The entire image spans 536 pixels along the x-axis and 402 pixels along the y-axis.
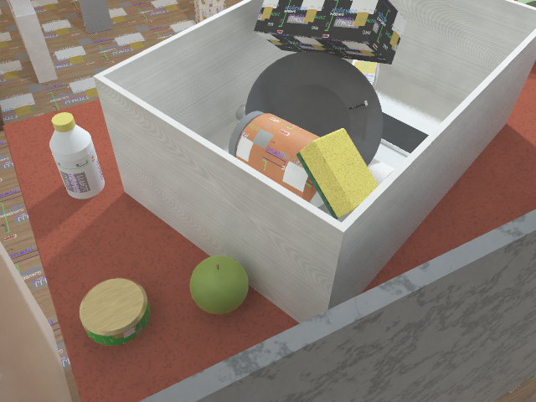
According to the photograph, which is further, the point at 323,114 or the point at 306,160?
the point at 323,114

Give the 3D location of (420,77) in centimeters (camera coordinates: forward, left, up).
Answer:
(102.6, -31.2, 25.2)

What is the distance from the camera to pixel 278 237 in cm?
57.9

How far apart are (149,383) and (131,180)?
1.026ft

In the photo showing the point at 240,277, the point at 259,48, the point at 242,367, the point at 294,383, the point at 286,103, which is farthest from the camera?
the point at 259,48

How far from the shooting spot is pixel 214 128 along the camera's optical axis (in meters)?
0.916

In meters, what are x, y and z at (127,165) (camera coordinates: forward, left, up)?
(0.754, 0.210, 0.053)

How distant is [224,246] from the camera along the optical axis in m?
0.688

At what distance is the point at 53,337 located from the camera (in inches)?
53.74

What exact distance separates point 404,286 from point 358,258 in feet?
0.430

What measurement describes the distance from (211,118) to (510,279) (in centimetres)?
54.5

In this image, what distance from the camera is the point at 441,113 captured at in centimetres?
98.0

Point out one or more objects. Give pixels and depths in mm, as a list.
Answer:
- sponge [337, 172]: 558 mm
- box [333, 28]: 699 mm

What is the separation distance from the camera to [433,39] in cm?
96.2

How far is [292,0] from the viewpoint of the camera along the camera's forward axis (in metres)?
0.756

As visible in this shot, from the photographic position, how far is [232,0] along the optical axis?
277.1cm

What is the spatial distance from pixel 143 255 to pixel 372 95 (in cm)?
42.2

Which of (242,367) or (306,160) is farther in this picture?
(306,160)
